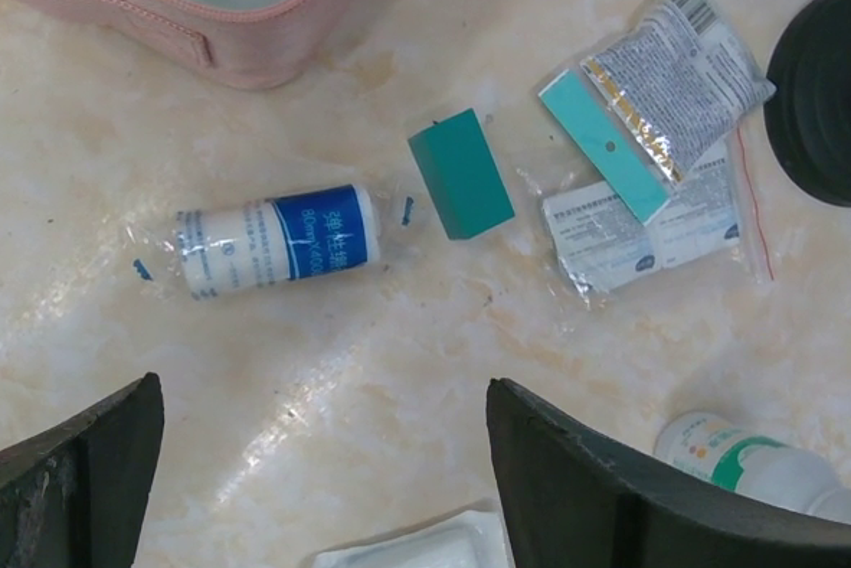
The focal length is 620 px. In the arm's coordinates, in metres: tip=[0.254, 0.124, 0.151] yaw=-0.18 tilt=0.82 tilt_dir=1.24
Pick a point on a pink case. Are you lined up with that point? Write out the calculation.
Pink case: pixel (248, 48)
Going straight down, the gripper lands at: (281, 331)
Error right in the picture ~ -0.016 m
Error up in the picture ~ 0.105 m
Picture right, in the arm's axes = (cos(yaw), sin(yaw)) = (cos(-0.18), sin(-0.18)) = (0.984, -0.179)
Picture up, in the arm's axes = (-sin(yaw), cos(yaw)) = (0.179, 0.984)
Move = error right * picture right + error up * picture up = -0.016 * (0.984, -0.179) + 0.105 * (0.179, 0.984) = (0.003, 0.106) m
Target = tip + move = (0.254, 0.124) + (0.003, 0.106) = (0.257, 0.230) m
Length of the move = sqrt(0.003**2 + 0.106**2) = 0.106 m
Lined up (within 0.02 m)? 0.106 >= 0.02, so no
